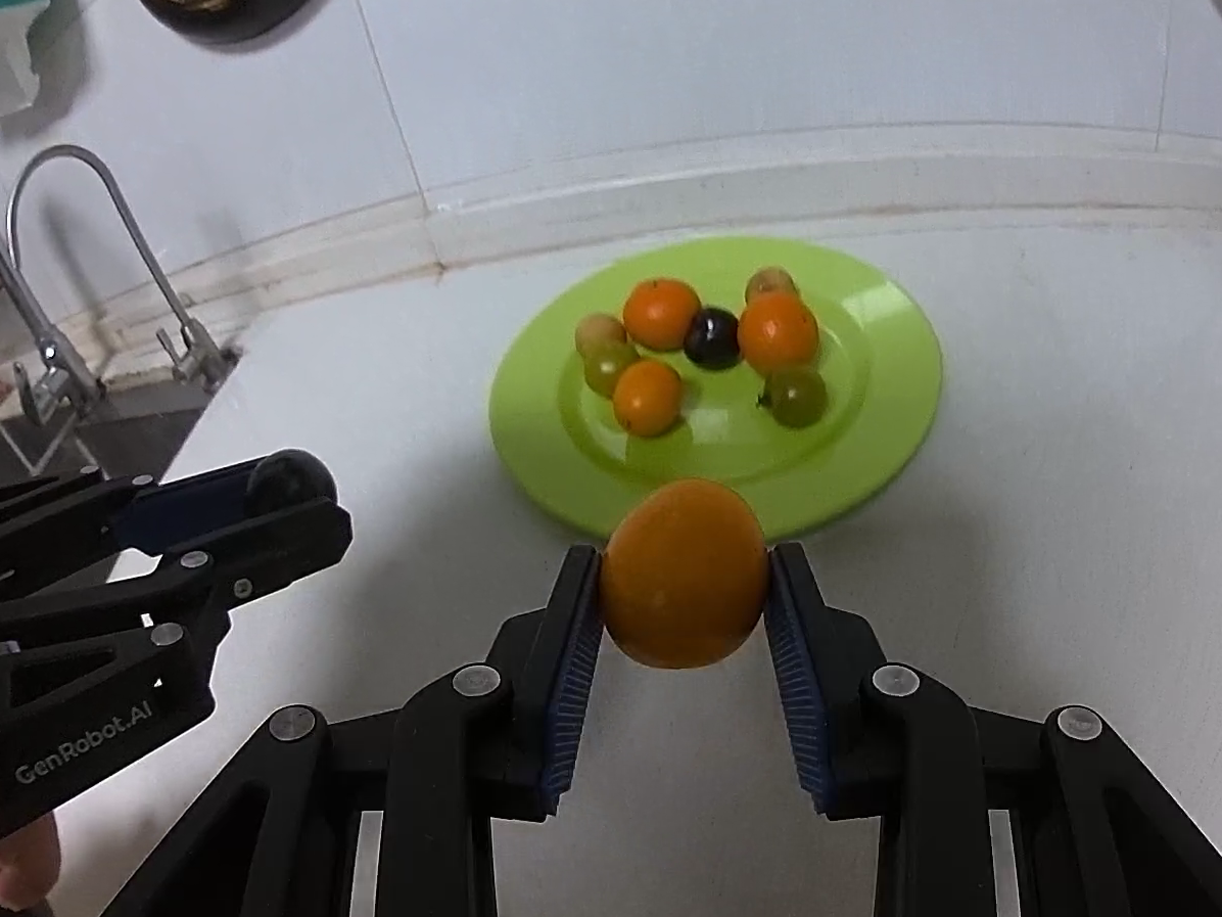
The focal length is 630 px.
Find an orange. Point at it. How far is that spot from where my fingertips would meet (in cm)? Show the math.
Where the fingertips would meet: pixel (688, 565), depth: about 12.9 cm
Orange: pixel (683, 567), depth: about 10.1 cm
Forward = object depth - fingertip depth = 10.1 - 12.9 = -2.8 cm
Right of the fingertips: about -0.1 cm
Down from the fingertips: about -0.8 cm
Total distance = sqrt(forward^2 + right^2 + down^2) = sqrt((-2.8)^2 + (-0.1)^2 + (-0.8)^2) = 2.9 cm
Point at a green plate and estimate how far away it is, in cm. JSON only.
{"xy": [563, 444], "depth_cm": 28.3}
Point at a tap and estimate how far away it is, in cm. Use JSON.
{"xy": [205, 365], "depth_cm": 42.0}
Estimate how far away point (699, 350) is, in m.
0.30
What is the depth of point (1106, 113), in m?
0.36
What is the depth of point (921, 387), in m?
0.26
